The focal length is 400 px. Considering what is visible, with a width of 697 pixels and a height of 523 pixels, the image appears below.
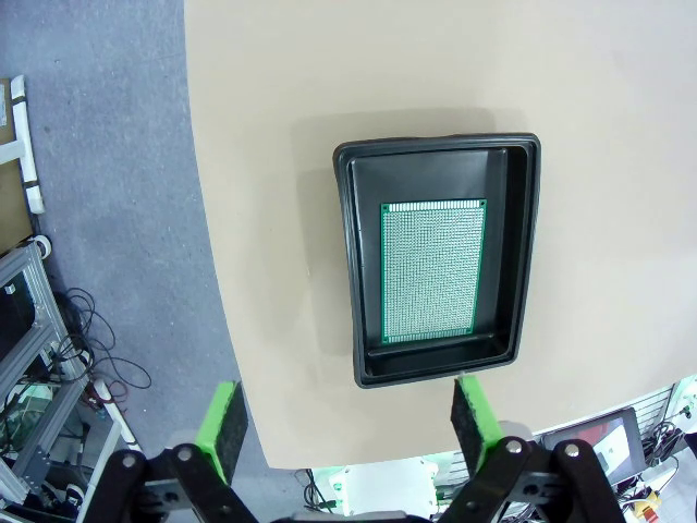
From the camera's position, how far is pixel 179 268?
1.194m

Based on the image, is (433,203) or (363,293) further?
(363,293)

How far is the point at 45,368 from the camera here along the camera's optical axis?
105.7cm

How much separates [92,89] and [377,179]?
1.122 metres

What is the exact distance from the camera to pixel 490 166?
0.863ft

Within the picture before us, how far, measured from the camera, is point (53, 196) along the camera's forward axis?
3.408 ft

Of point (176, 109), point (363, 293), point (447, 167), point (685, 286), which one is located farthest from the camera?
point (176, 109)

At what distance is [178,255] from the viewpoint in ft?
3.855

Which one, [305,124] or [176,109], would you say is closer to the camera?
[305,124]

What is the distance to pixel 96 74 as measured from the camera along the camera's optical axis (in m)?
0.891

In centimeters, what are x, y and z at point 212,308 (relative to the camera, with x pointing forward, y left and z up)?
(127.1, 45.7, -14.1)

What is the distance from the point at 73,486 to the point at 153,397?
2.449 ft

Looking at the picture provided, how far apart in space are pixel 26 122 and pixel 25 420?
119.6 cm

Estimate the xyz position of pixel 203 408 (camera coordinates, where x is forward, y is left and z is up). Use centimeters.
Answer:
(147.4, 59.8, -58.1)

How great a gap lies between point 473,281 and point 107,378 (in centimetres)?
161.0

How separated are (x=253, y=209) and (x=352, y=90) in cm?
10.6

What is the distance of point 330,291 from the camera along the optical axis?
301 millimetres

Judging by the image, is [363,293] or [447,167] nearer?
[447,167]

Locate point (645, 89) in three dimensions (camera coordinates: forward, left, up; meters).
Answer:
(0.244, -0.258, 0.154)

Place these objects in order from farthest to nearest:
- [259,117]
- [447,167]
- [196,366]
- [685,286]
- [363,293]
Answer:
[196,366] > [685,286] > [363,293] > [447,167] > [259,117]

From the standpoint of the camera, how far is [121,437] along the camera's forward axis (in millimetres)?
1502

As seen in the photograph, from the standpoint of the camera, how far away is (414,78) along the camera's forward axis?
0.781 feet

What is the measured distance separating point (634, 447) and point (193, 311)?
1327 mm
